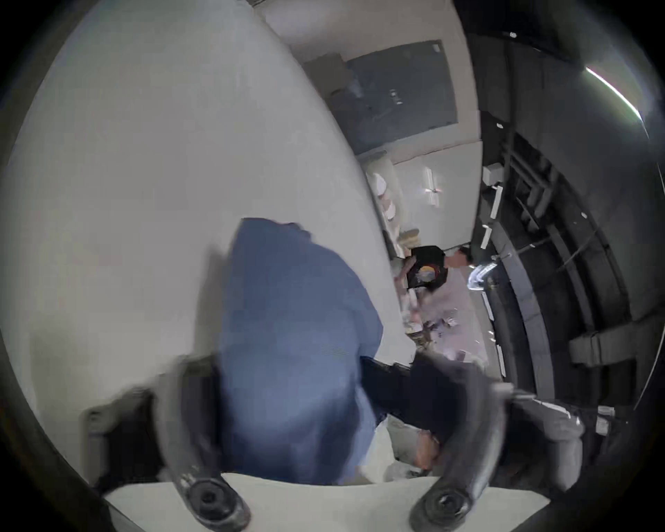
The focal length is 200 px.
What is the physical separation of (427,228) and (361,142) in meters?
2.848

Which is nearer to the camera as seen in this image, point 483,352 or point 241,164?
point 241,164

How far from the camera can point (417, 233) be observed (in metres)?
4.510

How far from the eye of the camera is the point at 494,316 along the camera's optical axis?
390.7 centimetres

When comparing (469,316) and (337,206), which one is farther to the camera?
(469,316)

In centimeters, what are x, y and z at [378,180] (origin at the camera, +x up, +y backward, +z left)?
(130.1, -280.1, -70.6)

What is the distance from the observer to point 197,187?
93 mm

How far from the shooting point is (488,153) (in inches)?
103.72

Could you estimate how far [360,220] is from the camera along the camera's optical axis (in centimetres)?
56.7

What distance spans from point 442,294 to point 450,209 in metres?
3.170

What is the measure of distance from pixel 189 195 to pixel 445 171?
13.481 ft

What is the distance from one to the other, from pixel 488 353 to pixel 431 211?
4263 millimetres

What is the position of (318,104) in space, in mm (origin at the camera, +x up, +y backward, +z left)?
(726, -690, 63)

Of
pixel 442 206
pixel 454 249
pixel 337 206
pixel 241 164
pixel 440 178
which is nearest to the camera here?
pixel 241 164

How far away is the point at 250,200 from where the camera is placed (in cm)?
13.8

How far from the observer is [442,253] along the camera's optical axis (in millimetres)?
1788

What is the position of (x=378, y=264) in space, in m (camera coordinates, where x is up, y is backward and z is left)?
(0.002, -0.632, -0.149)

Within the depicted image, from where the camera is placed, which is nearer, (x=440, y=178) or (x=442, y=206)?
(x=440, y=178)

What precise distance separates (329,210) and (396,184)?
3350 millimetres

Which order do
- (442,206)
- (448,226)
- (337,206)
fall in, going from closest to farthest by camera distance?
(337,206) → (442,206) → (448,226)

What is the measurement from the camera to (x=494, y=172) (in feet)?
9.192

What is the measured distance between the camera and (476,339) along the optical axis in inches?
179.76

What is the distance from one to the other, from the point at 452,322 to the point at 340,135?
20.565ft
